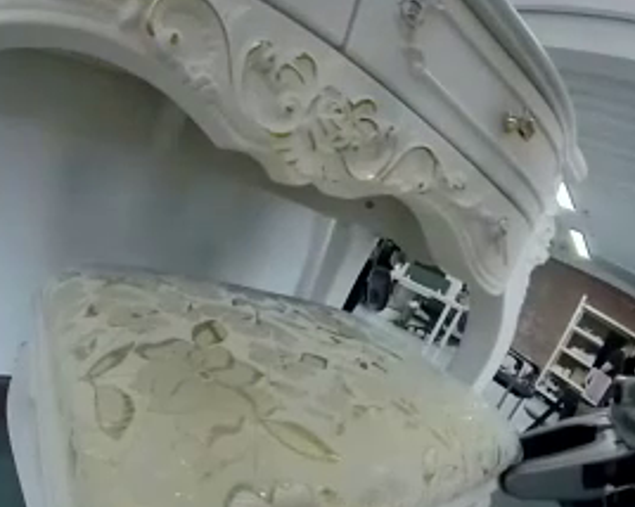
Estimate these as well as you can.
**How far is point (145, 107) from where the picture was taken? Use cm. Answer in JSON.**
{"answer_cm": 51}

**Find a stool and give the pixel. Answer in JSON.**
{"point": [242, 420]}

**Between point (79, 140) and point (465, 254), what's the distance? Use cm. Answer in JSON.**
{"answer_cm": 51}

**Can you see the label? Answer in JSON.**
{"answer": false}

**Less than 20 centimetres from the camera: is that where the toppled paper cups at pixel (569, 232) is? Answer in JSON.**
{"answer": null}

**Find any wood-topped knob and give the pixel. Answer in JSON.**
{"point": null}

